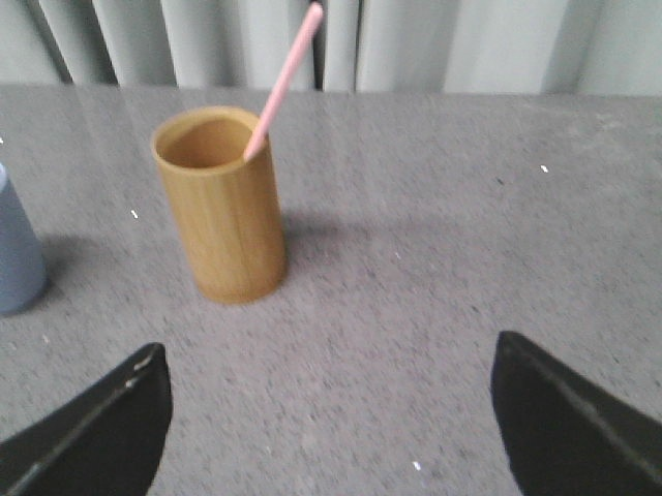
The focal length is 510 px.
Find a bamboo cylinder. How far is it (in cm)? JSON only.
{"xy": [221, 195], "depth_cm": 32.5}
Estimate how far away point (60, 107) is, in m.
0.64
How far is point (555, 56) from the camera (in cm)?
61.3
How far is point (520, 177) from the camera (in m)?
0.52
